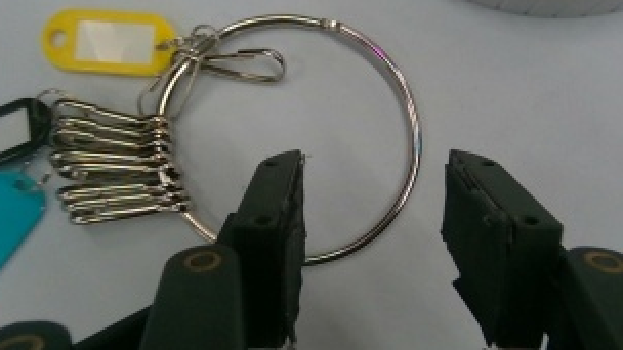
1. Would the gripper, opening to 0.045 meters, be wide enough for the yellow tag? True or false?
true
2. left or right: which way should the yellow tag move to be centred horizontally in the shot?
right
